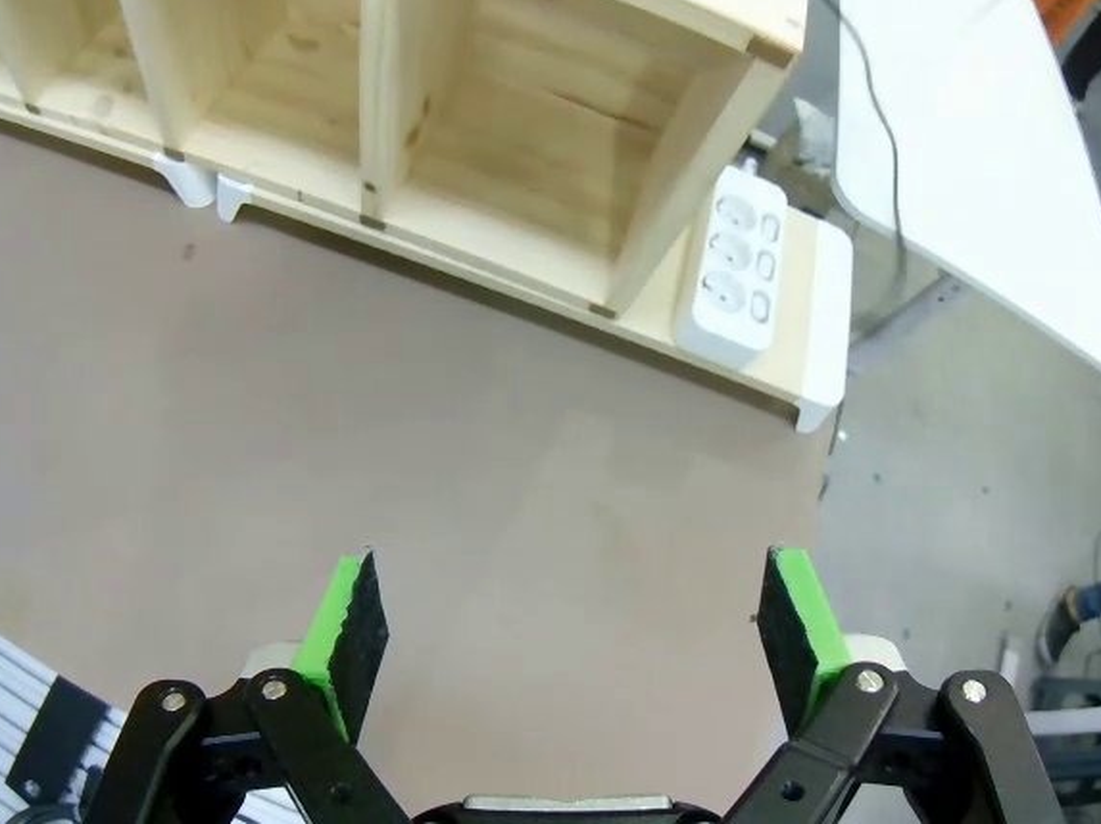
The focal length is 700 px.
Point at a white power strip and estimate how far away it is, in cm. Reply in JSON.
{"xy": [734, 252], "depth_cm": 54.6}
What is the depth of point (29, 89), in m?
0.459
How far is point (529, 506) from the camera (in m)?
0.520
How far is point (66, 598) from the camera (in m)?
0.405
